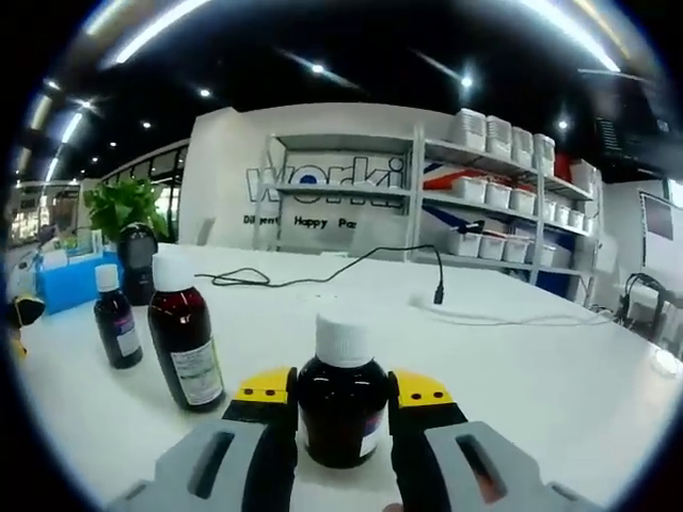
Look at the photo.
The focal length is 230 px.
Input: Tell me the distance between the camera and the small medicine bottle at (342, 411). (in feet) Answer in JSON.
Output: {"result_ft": 0.3}
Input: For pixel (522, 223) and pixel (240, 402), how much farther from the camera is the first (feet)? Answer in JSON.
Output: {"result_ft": 6.7}
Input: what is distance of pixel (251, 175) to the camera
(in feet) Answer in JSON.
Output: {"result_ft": 8.5}
